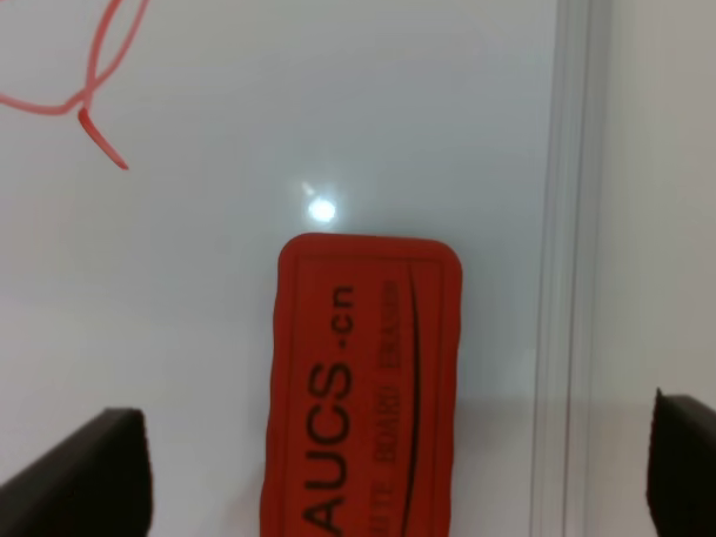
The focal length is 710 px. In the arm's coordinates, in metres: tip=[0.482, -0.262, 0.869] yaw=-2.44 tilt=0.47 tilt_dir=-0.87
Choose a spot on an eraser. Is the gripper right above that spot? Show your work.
Eraser: at (366, 374)
Going straight down, the gripper lands at: (374, 376)
Error right in the image ≈ -0.002 m
Error up in the image ≈ 0.001 m
Image right, in the arm's axes = (cos(yaw), sin(yaw)) = (cos(-2.44), sin(-2.44)) = (-0.764, -0.645)
Image up, in the arm's axes = (-sin(yaw), cos(yaw)) = (0.645, -0.764)
Move = error right * image right + error up * image up = -0.002 * (-0.764, -0.645) + 0.001 * (0.645, -0.764) = (0.002, 0.001) m
New position = tip + move = (0.482, -0.262) + (0.002, 0.001) = (0.484, -0.261) m
Length of the move = sqrt(0.002^2 + 0.001^2) = 0.002 m
Lined up (within 0.02 m)? 0.002 < 0.02, so yes
